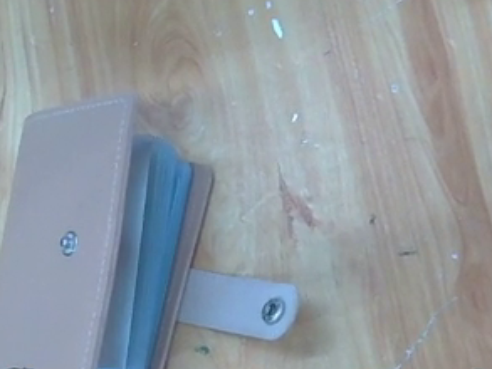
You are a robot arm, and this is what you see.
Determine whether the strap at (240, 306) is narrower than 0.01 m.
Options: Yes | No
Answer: No
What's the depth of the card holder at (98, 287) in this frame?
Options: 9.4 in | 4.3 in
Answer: 9.4 in
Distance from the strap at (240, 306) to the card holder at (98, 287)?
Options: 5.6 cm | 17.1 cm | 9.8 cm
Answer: 5.6 cm
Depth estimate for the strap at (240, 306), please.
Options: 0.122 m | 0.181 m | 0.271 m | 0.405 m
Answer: 0.271 m
